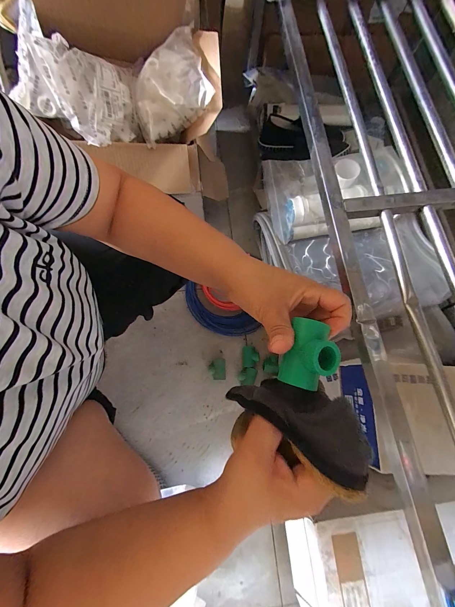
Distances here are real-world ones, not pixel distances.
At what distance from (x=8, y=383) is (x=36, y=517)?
0.544 feet

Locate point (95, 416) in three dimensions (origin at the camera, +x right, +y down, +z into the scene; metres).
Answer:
(-0.208, 0.178, 0.380)

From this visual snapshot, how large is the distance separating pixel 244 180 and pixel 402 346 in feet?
2.843

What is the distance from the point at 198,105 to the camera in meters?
0.458

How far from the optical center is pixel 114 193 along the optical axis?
0.960 feet

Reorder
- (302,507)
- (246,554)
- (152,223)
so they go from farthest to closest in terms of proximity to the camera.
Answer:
(246,554) > (152,223) > (302,507)

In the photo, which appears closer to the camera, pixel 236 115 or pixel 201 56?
pixel 201 56

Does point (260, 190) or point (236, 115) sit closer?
point (260, 190)

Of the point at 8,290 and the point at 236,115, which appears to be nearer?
the point at 8,290

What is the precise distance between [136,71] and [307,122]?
39.7cm

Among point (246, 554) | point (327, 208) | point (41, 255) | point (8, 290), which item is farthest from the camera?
point (246, 554)

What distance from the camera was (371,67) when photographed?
48.4 centimetres

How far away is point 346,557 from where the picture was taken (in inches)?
14.17

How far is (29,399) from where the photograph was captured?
0.210 metres

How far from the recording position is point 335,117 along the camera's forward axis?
75.4 cm

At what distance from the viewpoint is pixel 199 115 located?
48.7 centimetres

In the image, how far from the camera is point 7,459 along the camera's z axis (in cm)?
19.1

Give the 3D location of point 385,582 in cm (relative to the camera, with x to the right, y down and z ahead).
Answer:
(23.1, 40.8, 35.4)

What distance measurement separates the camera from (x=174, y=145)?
52.4 centimetres

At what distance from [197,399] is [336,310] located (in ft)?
1.832

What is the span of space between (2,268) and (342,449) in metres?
0.280

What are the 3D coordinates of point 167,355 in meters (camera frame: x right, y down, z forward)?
(-0.174, 0.152, 0.703)

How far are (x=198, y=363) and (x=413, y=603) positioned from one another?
561mm
